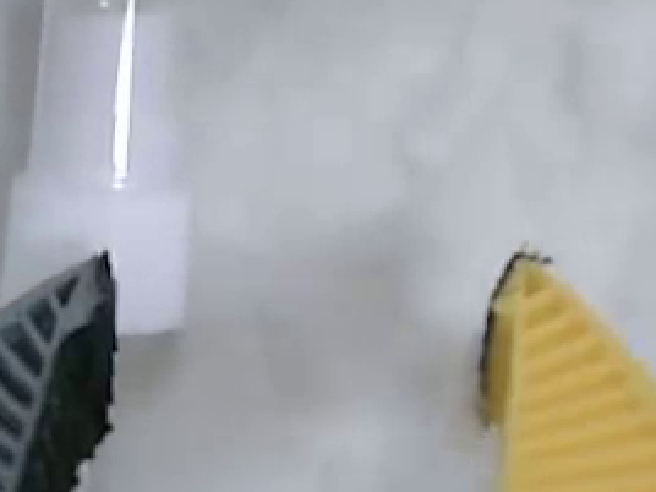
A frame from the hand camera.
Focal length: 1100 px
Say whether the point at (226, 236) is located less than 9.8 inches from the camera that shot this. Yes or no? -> Yes
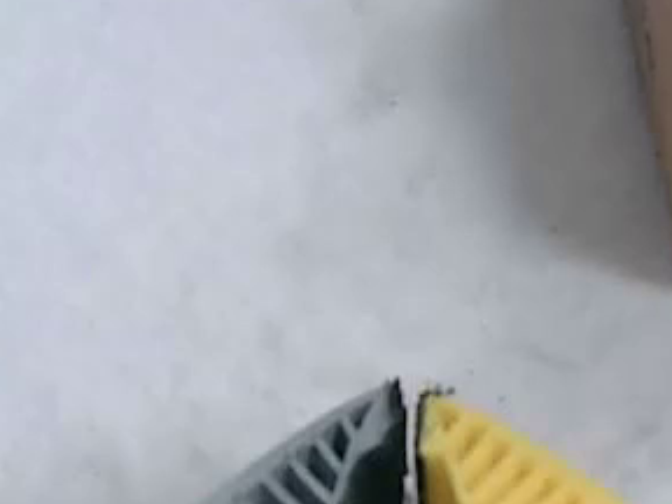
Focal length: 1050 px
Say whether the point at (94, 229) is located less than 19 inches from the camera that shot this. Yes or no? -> Yes
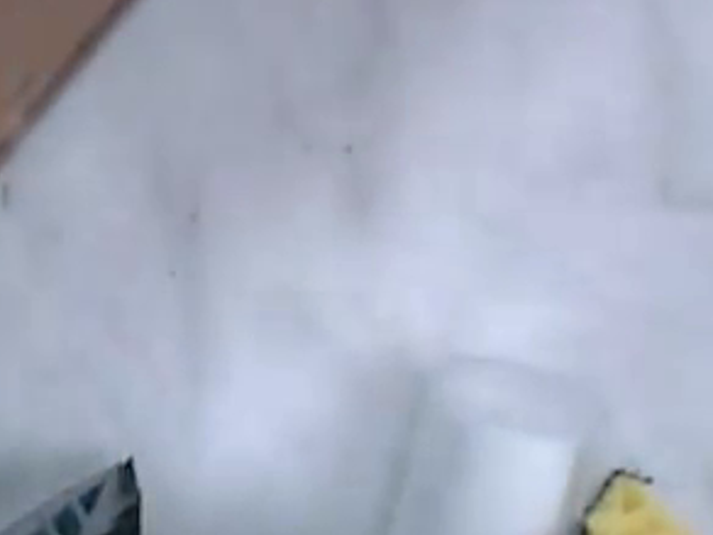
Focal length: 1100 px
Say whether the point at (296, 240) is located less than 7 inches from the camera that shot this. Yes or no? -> Yes
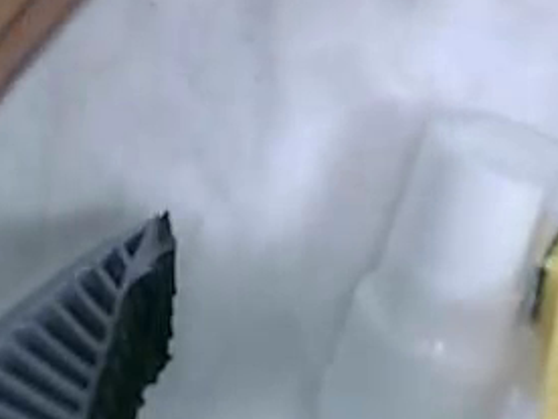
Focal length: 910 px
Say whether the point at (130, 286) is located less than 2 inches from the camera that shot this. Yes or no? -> No
